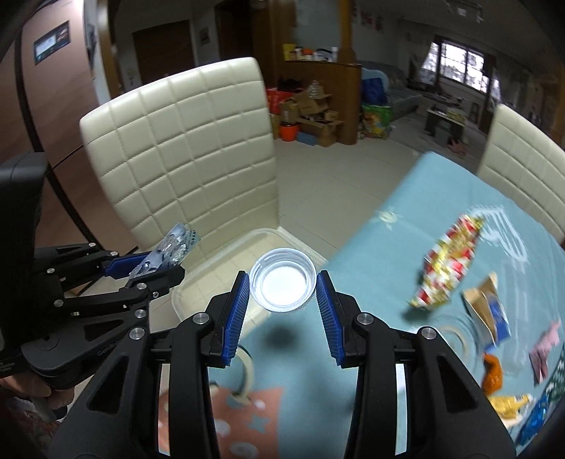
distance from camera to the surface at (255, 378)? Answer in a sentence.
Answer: The z-distance from the camera to the surface at (255, 378) is 0.150 metres.
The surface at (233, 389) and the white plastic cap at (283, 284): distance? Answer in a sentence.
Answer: The direct distance between the surface at (233, 389) and the white plastic cap at (283, 284) works out to 0.110 metres.
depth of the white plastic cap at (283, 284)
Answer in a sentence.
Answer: Measured from the camera, the white plastic cap at (283, 284) is 0.132 metres away.
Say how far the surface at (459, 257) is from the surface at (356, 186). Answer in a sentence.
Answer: The 3D distance between the surface at (459, 257) and the surface at (356, 186) comes to 1.478 metres.
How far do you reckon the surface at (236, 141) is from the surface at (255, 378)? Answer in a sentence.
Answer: The real-world distance between the surface at (236, 141) and the surface at (255, 378) is approximately 0.433 metres.
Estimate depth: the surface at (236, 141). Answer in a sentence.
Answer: The estimated depth of the surface at (236, 141) from the camera is 0.440 metres.
